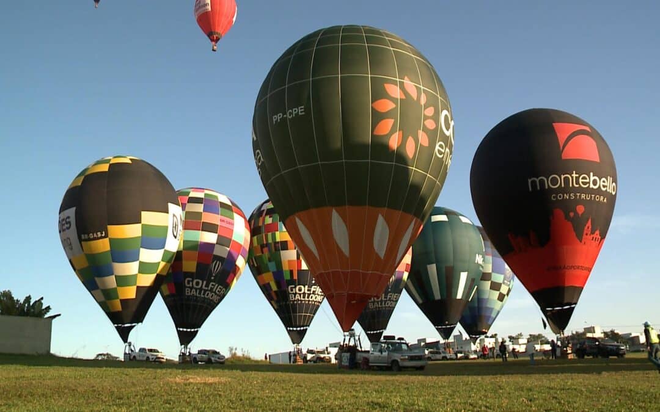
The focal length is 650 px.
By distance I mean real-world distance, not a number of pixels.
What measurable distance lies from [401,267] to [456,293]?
12.6 feet

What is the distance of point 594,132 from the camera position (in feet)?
92.7

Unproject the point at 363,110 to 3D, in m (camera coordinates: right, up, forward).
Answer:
(1.18, 3.34, 22.70)

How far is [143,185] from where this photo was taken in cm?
3195

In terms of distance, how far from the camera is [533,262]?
26406 millimetres

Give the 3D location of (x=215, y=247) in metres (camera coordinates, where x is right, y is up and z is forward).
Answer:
(-6.47, -2.35, 36.88)

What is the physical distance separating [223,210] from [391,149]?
17.9 meters

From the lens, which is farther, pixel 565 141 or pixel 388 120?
pixel 565 141

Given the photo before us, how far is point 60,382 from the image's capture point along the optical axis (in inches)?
635

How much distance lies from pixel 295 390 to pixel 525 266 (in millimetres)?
15992

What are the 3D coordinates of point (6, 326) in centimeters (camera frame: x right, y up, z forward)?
(-1508, -564, 3042)

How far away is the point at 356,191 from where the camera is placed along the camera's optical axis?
894 inches

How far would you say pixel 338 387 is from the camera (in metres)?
14.1

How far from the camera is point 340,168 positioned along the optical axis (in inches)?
890

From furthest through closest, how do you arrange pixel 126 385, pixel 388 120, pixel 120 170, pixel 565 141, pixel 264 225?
pixel 264 225 → pixel 120 170 → pixel 565 141 → pixel 388 120 → pixel 126 385

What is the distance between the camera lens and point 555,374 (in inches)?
671

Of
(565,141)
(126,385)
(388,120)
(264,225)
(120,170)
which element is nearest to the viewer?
(126,385)

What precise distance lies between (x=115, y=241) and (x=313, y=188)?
39.0 ft

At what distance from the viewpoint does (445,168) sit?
25.2m

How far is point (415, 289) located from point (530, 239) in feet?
58.5

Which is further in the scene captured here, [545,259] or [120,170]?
[120,170]

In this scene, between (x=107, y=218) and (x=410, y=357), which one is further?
(x=107, y=218)

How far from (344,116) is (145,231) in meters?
13.2
